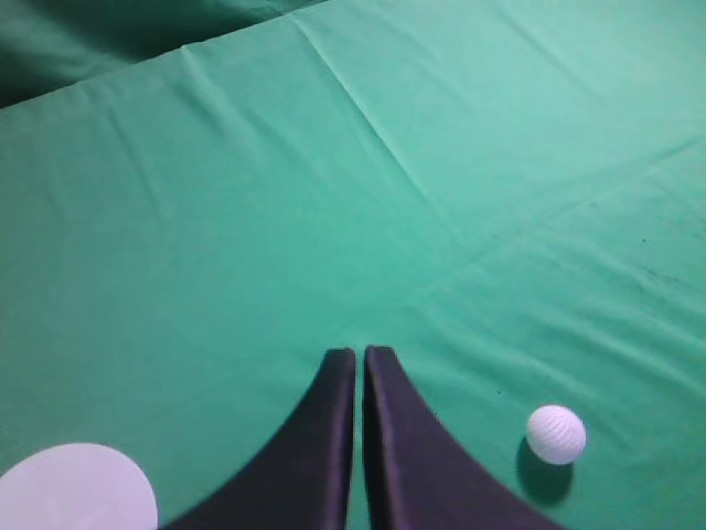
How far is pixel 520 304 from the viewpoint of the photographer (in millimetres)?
461

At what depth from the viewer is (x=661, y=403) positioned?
422 mm

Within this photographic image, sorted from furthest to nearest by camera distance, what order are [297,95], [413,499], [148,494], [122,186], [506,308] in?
[297,95]
[122,186]
[506,308]
[148,494]
[413,499]

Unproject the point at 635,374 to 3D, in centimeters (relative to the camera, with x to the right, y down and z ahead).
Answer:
(22.4, 10.1, 43.3)

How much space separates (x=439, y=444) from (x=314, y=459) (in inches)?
0.74

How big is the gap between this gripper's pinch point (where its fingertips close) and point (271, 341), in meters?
0.328

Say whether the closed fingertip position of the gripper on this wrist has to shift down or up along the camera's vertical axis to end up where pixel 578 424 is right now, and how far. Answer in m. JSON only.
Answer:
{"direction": "down", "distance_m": 0.090}

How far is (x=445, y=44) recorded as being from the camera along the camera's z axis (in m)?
0.617

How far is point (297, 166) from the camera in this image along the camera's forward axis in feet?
1.725

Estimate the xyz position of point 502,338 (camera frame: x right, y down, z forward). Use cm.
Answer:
(12.2, 7.5, 44.5)

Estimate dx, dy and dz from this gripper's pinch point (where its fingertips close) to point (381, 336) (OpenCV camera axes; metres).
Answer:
(0.021, 0.041, 0.323)

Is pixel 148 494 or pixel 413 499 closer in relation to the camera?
pixel 413 499

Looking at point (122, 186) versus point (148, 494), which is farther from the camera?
point (122, 186)

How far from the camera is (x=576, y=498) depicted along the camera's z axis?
1.273 feet

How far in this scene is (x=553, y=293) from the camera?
1.529ft

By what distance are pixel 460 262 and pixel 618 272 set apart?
0.450 feet

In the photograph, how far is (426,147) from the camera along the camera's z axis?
542 mm

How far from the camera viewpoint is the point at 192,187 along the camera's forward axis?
0.510 meters

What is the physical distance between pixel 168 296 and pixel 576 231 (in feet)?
1.198

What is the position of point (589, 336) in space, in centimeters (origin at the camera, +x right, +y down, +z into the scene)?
(19.4, 7.3, 44.8)

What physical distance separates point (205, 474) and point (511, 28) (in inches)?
22.08

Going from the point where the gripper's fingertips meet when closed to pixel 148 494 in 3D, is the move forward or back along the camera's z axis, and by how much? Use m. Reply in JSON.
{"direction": "forward", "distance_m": 0.259}

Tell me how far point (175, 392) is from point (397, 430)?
0.371m

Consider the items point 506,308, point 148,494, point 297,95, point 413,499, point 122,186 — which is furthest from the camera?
point 297,95

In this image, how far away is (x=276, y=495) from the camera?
0.066 metres

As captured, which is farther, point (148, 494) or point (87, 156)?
point (87, 156)

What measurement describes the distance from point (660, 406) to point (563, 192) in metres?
0.203
